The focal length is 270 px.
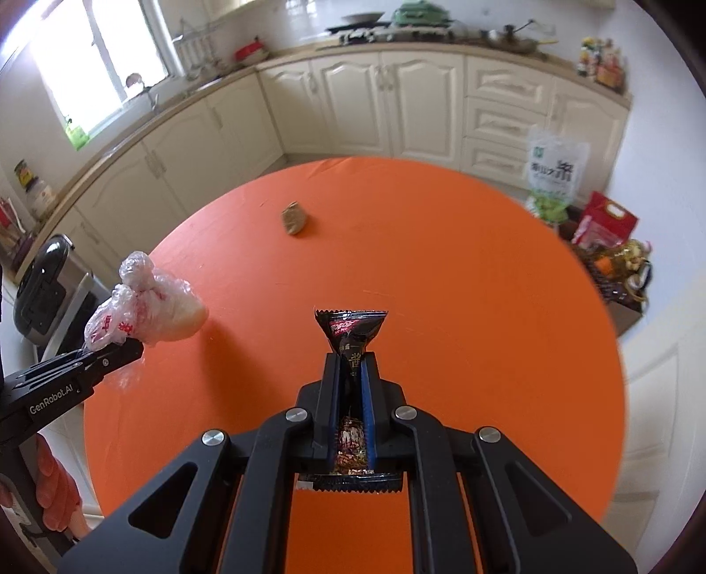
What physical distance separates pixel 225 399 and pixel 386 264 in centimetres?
17.6

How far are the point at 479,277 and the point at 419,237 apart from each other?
69mm

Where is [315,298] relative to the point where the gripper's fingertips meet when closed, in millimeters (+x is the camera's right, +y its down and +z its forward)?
(-28, -29, 99)

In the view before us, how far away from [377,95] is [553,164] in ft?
3.27

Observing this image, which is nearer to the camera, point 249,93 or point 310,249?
point 310,249

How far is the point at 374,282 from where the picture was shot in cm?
22.5

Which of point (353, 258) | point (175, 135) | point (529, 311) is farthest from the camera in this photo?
point (175, 135)

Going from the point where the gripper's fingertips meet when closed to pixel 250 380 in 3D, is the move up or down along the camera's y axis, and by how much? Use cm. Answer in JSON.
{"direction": "down", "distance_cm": 3.4}

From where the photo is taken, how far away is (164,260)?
0.31m

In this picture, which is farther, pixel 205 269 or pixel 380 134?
pixel 380 134

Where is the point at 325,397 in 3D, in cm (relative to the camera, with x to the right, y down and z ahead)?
(-0.7, 3.6, 8.7)

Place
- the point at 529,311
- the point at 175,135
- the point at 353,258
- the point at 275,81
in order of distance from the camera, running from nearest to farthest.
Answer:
the point at 529,311 < the point at 353,258 < the point at 175,135 < the point at 275,81

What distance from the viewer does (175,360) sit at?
21.5 centimetres

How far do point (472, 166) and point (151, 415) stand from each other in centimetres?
163.0

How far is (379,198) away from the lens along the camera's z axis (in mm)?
291

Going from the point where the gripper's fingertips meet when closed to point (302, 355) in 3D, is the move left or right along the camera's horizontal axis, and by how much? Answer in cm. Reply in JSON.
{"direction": "left", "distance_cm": 3.5}

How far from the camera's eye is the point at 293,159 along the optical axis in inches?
75.13

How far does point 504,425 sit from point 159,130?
5.641ft

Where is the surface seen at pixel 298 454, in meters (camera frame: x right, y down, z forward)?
(-0.014, 0.048, 0.068)

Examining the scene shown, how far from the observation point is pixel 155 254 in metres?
0.33

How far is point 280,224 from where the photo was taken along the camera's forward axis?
295mm

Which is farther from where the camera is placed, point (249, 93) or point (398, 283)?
point (249, 93)

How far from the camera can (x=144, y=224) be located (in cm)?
116.9

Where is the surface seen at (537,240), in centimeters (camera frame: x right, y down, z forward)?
(19.0, -4.9, 22.0)

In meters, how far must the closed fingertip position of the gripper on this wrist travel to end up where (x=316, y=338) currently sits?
0.08

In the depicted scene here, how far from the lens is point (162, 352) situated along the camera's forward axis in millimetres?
222

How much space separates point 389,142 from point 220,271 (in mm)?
1509
